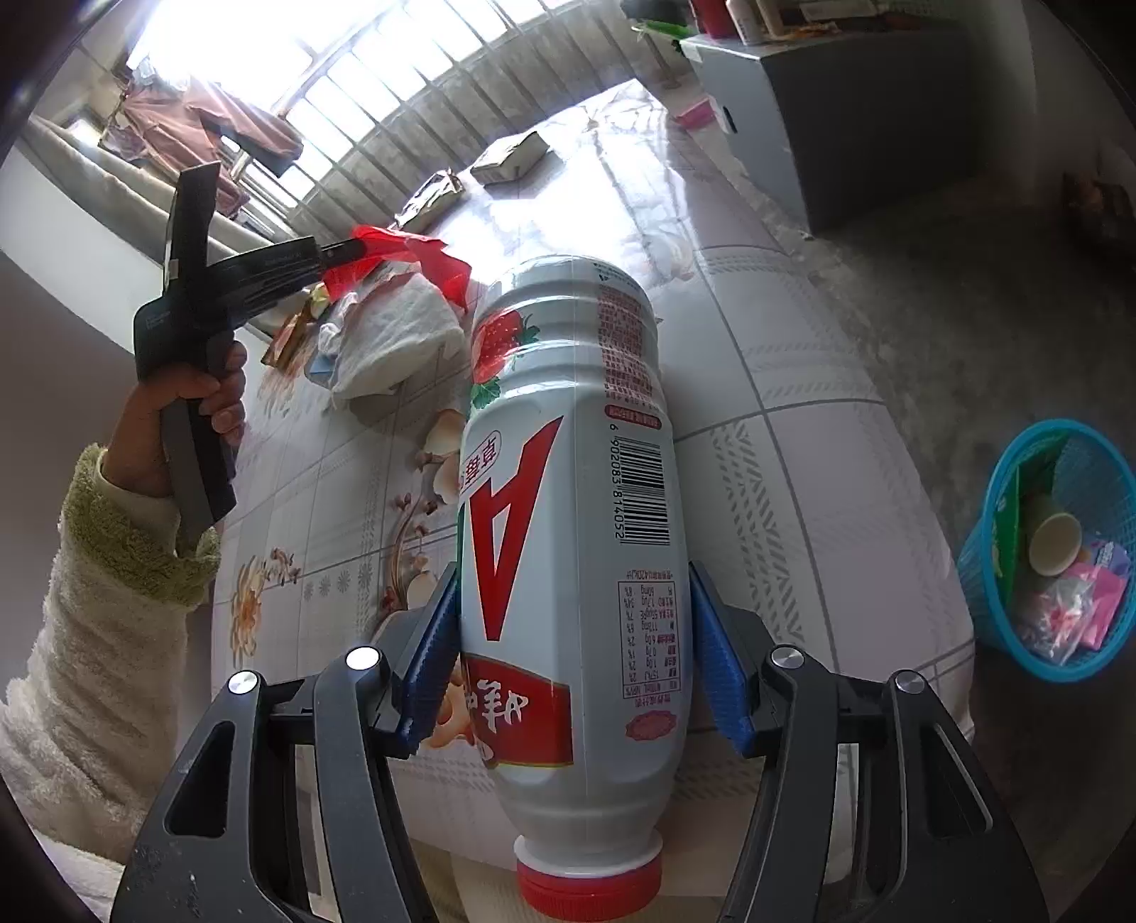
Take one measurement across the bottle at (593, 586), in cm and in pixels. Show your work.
Real size ≈ 5.2 cm
Opposite edges: (462, 592), (687, 583)
Apparent size = √((687 - 462)² + (592 - 583)²) = 225 px
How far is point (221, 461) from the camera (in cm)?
18.2
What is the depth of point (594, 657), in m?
0.081
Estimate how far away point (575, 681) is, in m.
0.079
